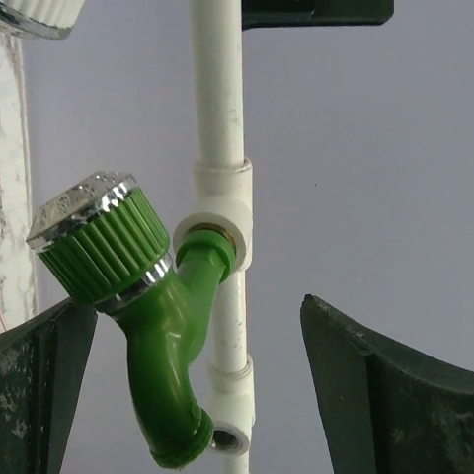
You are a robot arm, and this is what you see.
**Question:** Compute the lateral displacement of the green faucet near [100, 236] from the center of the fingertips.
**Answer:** Probably 0.024 m left.

